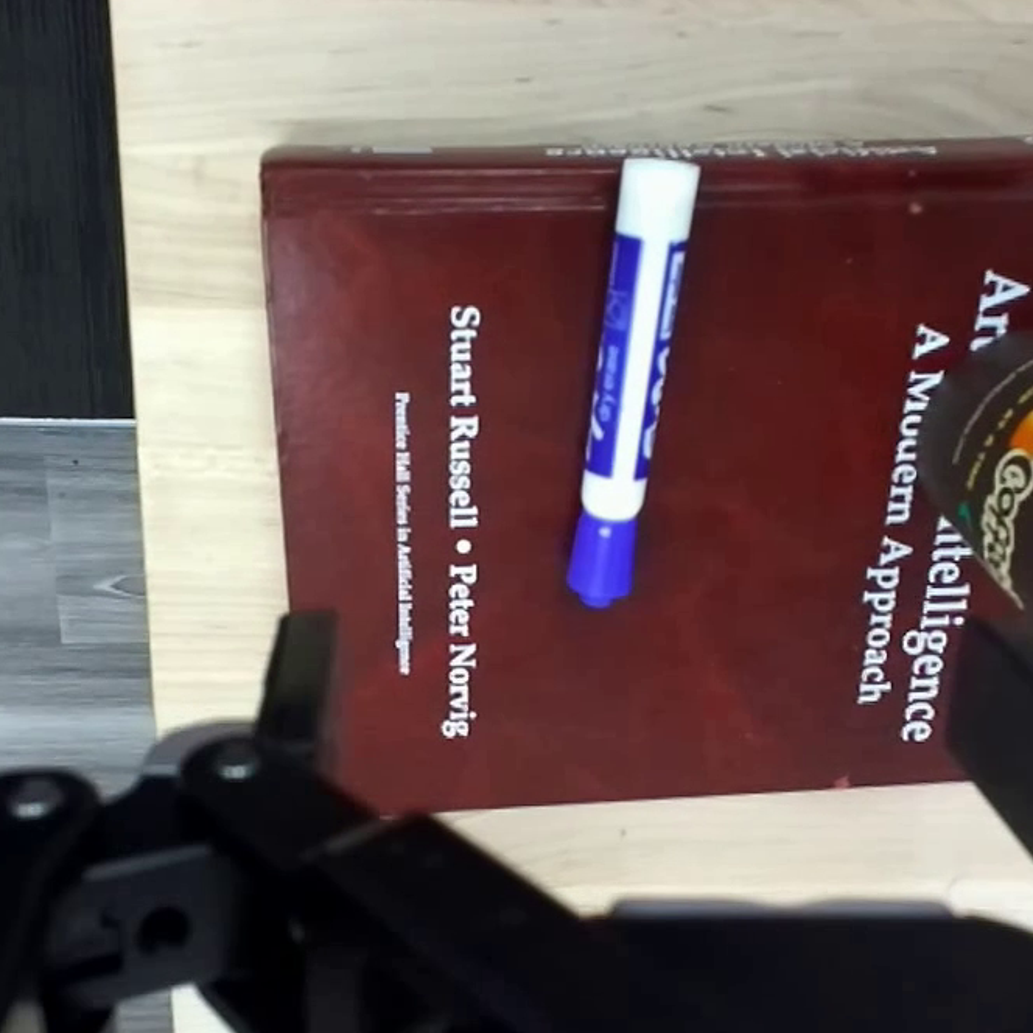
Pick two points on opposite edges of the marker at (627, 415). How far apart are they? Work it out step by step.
Physical size ≈ 12.0 cm
Opposite edges: (602, 608), (662, 159)
Apparent size = √((662 - 602)² + (608 - 159)²) = 453 px
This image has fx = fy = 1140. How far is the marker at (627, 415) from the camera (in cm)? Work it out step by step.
Depth = focal length · physical size / apparent size = 1140 · 12.0 / 453 = 30.2 cm
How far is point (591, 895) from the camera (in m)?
0.426
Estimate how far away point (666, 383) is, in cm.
31.3
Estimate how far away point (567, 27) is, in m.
0.313
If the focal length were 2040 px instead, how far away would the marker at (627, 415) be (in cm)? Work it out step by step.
Depth = focal length · physical size / apparent size = 2040 · 12.0 / 453 = 54.0 cm
